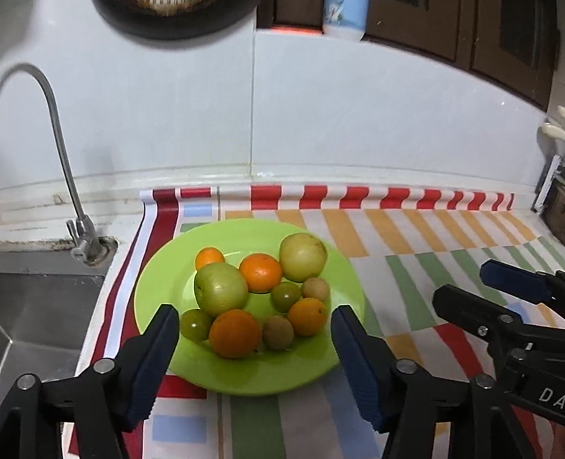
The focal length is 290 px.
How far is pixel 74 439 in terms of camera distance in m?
0.13

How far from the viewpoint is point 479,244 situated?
1.299 ft

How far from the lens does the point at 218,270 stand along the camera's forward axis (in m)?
0.24

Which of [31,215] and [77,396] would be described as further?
[31,215]

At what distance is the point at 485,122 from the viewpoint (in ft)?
1.34

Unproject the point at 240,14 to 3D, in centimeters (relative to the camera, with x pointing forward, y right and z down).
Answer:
(26.3, -4.2, -24.9)

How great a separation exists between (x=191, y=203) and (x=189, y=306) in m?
0.18

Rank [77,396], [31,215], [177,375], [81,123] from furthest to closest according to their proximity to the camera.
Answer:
[31,215] → [81,123] → [177,375] → [77,396]

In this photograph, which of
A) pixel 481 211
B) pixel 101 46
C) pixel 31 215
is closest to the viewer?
pixel 101 46

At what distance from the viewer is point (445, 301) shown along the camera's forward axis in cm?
13.6

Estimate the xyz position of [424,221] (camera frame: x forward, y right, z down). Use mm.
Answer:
(434, 235, -14)

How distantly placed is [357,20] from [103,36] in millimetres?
328

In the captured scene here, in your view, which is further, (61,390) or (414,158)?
(414,158)

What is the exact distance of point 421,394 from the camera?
2.52 inches

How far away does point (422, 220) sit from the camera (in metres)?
0.44

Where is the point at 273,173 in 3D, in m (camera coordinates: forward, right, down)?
(0.412, -0.012, -0.081)

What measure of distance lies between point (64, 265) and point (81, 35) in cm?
31.0

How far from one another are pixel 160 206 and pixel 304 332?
0.28m

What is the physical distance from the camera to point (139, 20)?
0.756 feet

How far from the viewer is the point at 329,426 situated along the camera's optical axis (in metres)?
0.18

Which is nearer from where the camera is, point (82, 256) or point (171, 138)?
point (82, 256)

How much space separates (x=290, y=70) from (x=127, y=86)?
0.21 metres

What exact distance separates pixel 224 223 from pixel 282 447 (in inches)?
10.19
